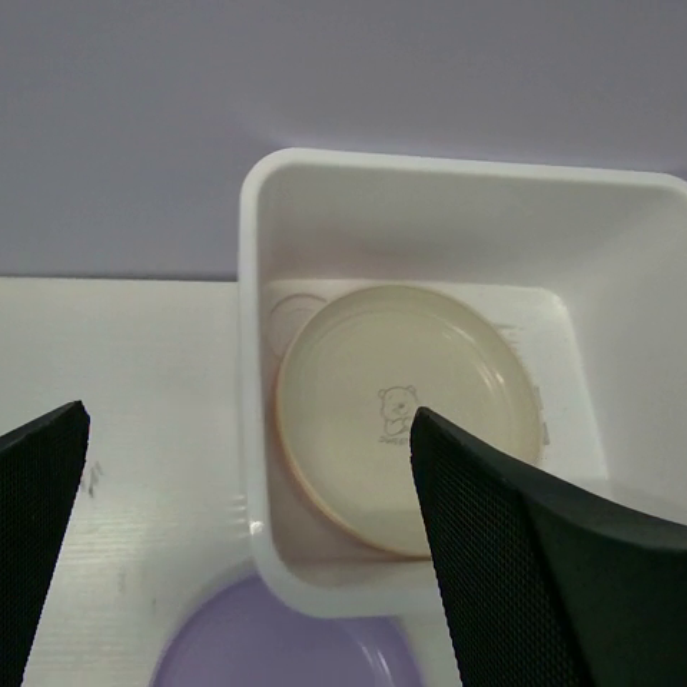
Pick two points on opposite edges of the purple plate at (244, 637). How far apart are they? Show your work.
Physical size ≈ 16.2 cm
Opposite edges: (179, 631), (400, 631)
Size in the image = 400 - 179 = 221 px
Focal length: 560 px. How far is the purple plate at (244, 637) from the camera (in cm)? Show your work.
Distance = focal length * physical size / size in the image = 560 * 16.2 / 221 = 41.0 cm
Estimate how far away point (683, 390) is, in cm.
41.1
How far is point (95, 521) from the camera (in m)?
0.425
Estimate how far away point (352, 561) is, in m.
0.401
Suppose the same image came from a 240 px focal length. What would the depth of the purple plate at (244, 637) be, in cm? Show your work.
Distance = focal length * physical size / size in the image = 240 * 16.2 / 221 = 17.6 cm
